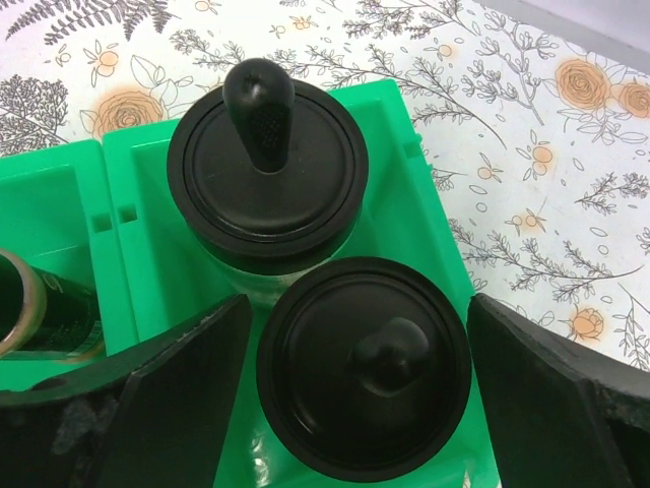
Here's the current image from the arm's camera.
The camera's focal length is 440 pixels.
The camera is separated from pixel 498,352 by 112 millimeters.
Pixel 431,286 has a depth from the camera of 127 millimeters.
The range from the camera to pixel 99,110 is 263 millimeters.
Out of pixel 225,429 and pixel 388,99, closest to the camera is pixel 225,429.
